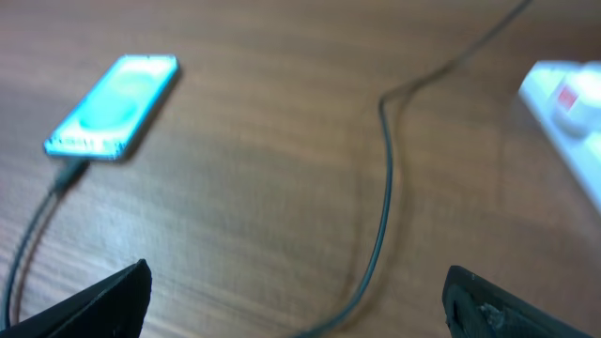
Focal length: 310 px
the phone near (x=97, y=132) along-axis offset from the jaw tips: 17 cm
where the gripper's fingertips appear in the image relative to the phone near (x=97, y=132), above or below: below
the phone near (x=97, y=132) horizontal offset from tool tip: 17 cm left
